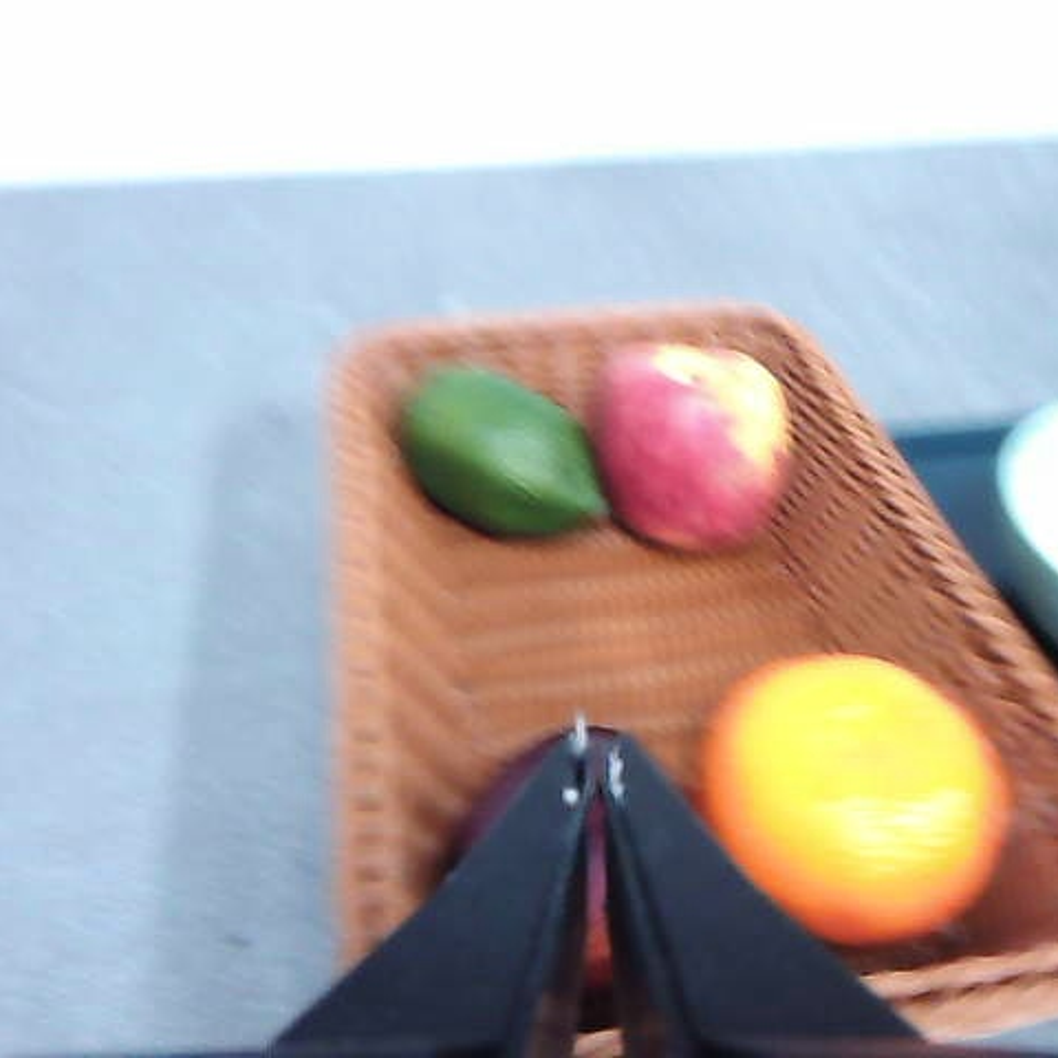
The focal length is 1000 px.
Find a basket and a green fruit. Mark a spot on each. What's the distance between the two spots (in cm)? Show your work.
Basket: pixel (477, 638), depth ≈ 35.6 cm
Green fruit: pixel (497, 452), depth ≈ 36.2 cm
Offset in the image plane ≈ 6.7 cm
Depth offset = 36.2 − 35.6 = 0.6 cm
Distance = √(offset in the image plane² + depth offset²) = √(6.7² + 0.6²) = 6.7 cm
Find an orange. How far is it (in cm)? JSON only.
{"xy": [854, 783], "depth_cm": 24.7}
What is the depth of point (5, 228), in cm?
58.8
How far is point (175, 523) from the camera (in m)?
0.407
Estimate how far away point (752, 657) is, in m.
0.355
